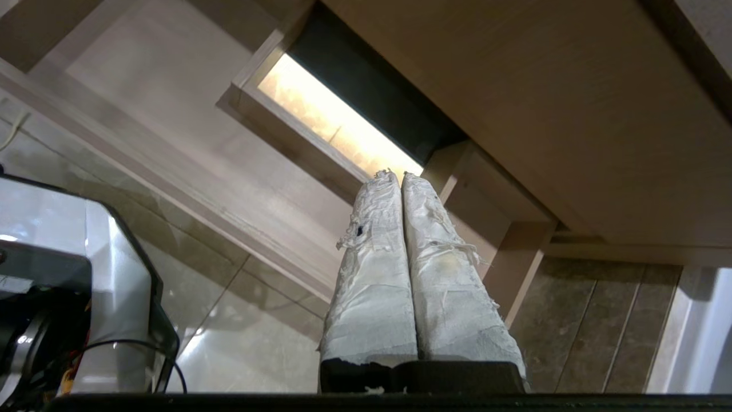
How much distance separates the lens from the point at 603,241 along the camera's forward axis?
676mm

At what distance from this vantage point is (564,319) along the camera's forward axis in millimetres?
733

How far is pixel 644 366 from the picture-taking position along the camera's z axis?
1.887 ft

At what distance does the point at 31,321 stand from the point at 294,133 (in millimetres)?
482

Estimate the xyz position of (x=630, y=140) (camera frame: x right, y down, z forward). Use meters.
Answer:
(0.312, -0.079, 0.436)

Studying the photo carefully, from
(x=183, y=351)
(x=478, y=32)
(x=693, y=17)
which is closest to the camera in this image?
(x=693, y=17)

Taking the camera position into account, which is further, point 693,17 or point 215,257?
point 215,257

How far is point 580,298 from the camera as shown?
730mm

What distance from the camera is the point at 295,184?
25.97 inches

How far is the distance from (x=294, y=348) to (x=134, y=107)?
1.990 feet

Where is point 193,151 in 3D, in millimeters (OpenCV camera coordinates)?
(-283, -90, 598)

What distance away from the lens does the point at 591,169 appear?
523 mm

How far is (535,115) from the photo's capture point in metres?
0.494

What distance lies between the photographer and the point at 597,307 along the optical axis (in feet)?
2.268

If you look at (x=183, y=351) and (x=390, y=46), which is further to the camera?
(x=183, y=351)

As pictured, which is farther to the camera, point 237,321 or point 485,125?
point 237,321

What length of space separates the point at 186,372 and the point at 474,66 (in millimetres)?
811

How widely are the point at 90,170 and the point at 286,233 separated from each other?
442 mm

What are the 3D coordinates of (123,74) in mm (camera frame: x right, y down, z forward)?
(-375, -204, 566)

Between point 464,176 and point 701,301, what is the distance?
443mm

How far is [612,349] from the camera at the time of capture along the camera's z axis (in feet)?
2.065

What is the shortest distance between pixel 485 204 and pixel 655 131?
17.00 inches

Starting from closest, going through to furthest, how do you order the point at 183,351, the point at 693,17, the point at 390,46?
the point at 693,17
the point at 390,46
the point at 183,351
